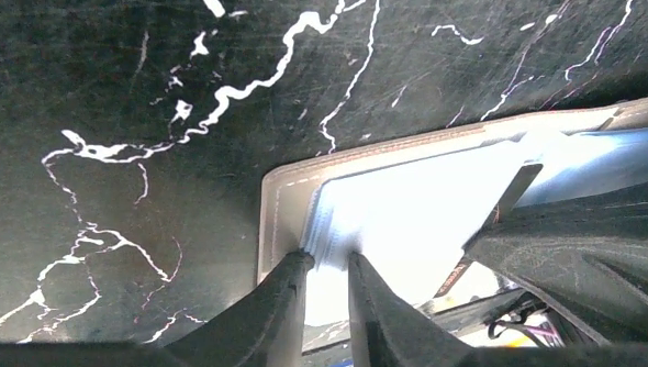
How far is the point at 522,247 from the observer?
151 mm

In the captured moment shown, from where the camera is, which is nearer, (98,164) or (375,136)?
(98,164)

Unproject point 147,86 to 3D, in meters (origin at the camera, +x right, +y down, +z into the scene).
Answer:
(-0.027, -0.015, 0.074)

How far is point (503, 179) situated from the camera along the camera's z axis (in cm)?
13.7

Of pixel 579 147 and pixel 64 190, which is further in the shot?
pixel 579 147

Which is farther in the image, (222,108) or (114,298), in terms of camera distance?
(114,298)

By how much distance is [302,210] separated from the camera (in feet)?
0.397

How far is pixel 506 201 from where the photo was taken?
14.9cm

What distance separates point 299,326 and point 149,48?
80 mm

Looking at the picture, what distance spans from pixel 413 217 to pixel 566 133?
4.9 cm

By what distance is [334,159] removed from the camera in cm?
11.0

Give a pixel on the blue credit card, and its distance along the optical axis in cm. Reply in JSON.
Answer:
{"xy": [632, 154], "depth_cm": 15.2}

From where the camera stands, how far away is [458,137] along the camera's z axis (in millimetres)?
118

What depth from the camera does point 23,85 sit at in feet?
0.216

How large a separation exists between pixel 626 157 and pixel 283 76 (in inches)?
4.99

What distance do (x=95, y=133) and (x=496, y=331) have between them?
53.4 centimetres

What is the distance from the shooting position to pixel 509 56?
0.336 ft

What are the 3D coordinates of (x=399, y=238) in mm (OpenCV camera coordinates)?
(24, 18, 149)
